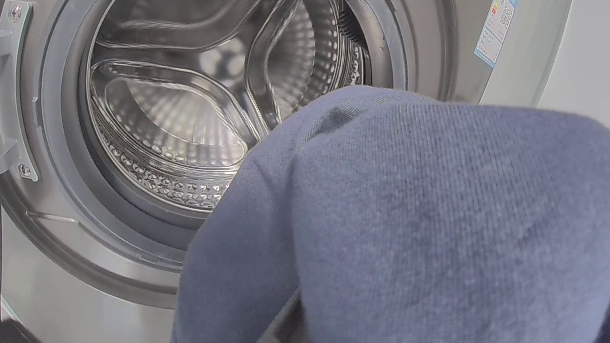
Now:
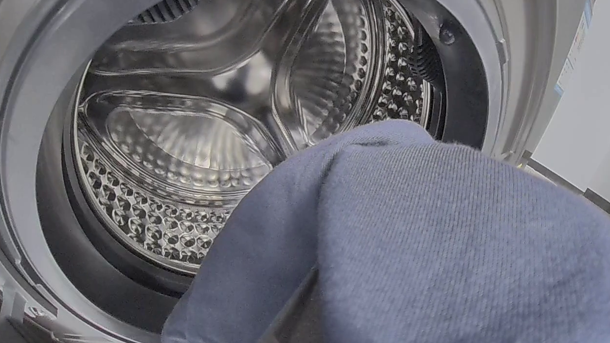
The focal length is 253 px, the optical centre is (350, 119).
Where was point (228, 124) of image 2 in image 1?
[209, 99]
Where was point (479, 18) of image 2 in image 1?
out of view
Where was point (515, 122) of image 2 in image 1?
[434, 77]
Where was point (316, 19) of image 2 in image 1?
[288, 15]
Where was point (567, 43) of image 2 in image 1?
[481, 12]
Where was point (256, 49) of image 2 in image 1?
[234, 34]
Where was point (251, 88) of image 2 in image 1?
[230, 69]
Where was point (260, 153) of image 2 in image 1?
[235, 131]
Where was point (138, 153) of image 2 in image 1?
[130, 124]
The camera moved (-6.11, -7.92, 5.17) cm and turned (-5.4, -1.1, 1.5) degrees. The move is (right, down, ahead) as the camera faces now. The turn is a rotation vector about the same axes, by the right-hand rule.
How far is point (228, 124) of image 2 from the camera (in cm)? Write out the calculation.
Same point in image 1: (209, 99)
Lens distortion: too large to triangulate
Depth: about 37.5 cm
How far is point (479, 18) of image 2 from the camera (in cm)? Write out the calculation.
Same point in image 1: out of view, so can't triangulate
Depth: about 11.8 cm
